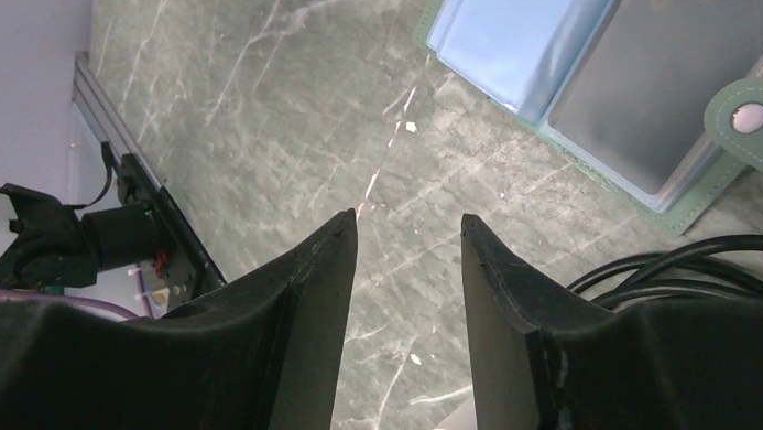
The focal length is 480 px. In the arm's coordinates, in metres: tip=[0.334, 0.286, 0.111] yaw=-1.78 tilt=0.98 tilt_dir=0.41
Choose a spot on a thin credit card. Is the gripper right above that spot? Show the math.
Thin credit card: at (706, 4)
Where the gripper would land: (550, 184)
Offset right in the picture ≈ 0.063 m
Offset up in the picture ≈ 0.071 m
Picture right, in the arm's axes = (cos(yaw), sin(yaw)) = (cos(-1.78), sin(-1.78)) = (-0.208, -0.978)
Picture up, in the arm's axes = (-sin(yaw), cos(yaw)) = (0.978, -0.208)
Move = offset right * picture right + offset up * picture up = 0.063 * (-0.208, -0.978) + 0.071 * (0.978, -0.208) = (0.056, -0.076) m
Target = tip + move = (0.334, 0.286) + (0.056, -0.076) = (0.390, 0.210) m
Length of the move = sqrt(0.056^2 + (-0.076)^2) = 0.094 m
Lined up (within 0.02 m)? 0.094 >= 0.02, so no
